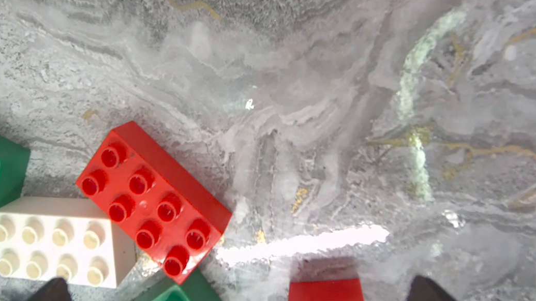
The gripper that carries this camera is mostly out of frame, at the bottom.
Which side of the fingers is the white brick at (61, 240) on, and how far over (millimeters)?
Left 81 mm.

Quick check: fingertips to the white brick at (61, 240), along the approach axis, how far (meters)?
0.054 m.

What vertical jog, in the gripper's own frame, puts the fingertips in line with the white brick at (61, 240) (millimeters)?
Down 38 mm.

